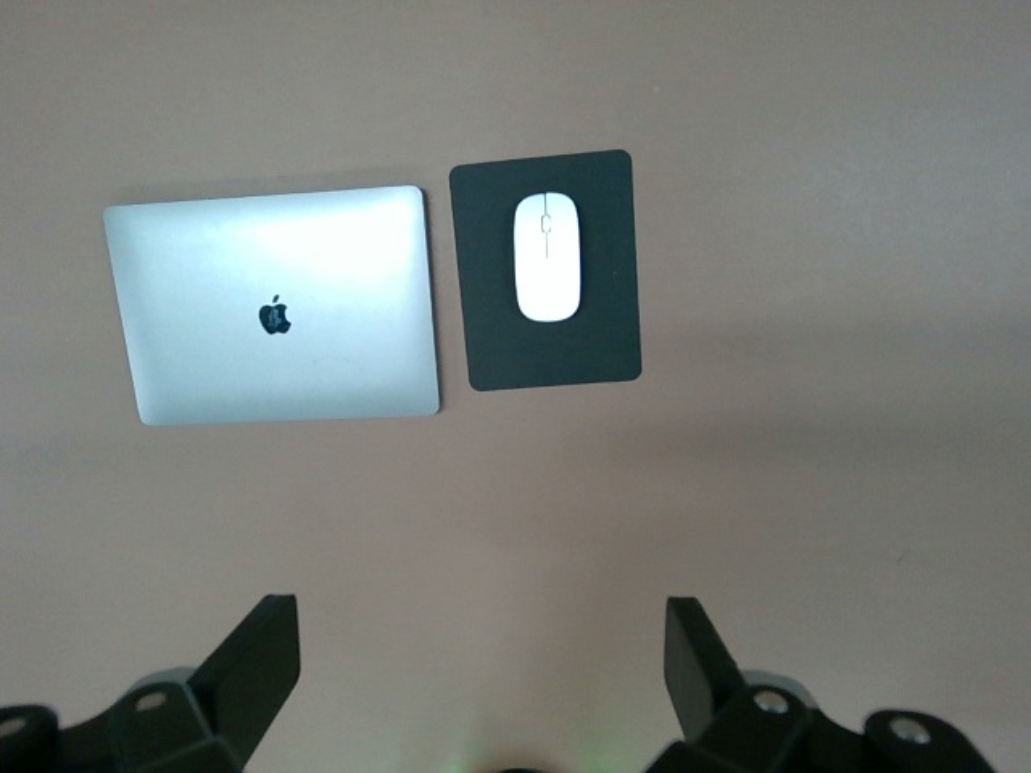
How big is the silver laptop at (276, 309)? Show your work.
Real size ≈ 30.3 cm
Edge pixels: (123, 320), (430, 299)
Apparent size = √((430 - 123)² + (320 - 299)²) = 308 px
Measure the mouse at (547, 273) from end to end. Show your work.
Real size ≈ 11.5 cm
Edge pixels: (547, 192), (547, 321)
Apparent size = 321 - 192 = 129 px
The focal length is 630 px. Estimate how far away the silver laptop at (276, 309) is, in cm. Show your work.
Depth = focal length × real size / apparent size = 630 × 30.3 / 308 = 62.0 cm
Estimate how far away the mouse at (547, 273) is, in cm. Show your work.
Depth = focal length × real size / apparent size = 630 × 11.5 / 129 = 56.2 cm
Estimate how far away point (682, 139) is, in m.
0.547
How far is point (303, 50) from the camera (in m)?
0.547
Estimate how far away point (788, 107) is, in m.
0.538
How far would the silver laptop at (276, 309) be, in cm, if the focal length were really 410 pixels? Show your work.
Depth = focal length × real size / apparent size = 410 × 30.3 / 308 = 40.3 cm
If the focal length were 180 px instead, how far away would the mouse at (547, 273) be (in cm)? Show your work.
Depth = focal length × real size / apparent size = 180 × 11.5 / 129 = 16.0 cm
